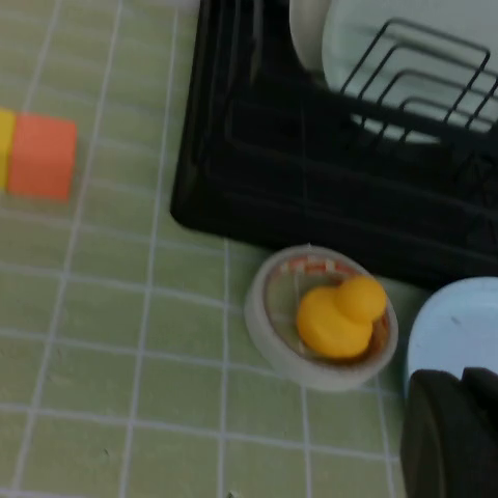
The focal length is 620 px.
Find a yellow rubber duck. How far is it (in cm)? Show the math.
Location: (336, 316)
Endpoints: (319, 354), (357, 276)
Apparent size = √((357 - 319)² + (354 - 276)²) = 87 px
True size ≈ 5.1 cm
Distance from the camera = focal length × true size / apparent size = 620 × 5.1 / 87 = 36.3 cm
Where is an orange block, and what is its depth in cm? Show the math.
Location: (42, 165)
Endpoints: (37, 196), (48, 117)
Apparent size = √((48 - 37)² + (196 - 117)²) = 80 px
True size ≈ 4.8 cm
Distance from the camera = focal length × true size / apparent size = 620 × 4.8 / 80 = 37.2 cm
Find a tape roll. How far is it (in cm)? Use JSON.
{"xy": [304, 267], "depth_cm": 40.6}
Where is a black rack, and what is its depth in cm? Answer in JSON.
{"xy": [279, 168], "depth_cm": 43.6}
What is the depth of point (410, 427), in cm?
11.0
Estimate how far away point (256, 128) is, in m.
0.46
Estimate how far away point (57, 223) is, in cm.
38.2
